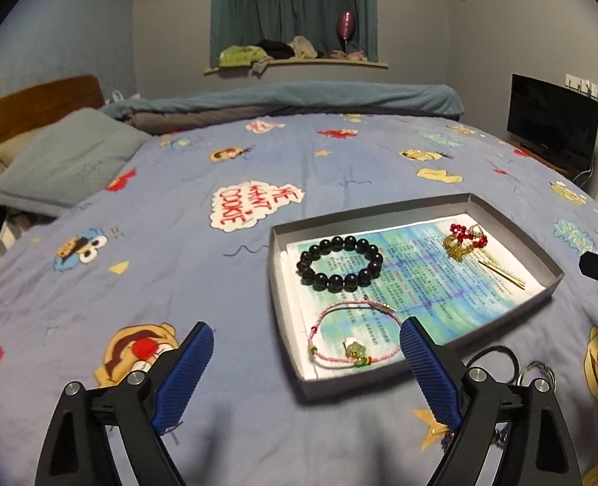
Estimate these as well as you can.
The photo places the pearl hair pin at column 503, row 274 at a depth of 8.9 inches.
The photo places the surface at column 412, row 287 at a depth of 9.3 inches.
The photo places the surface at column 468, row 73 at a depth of 60.5 inches.
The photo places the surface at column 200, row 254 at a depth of 11.9 inches.
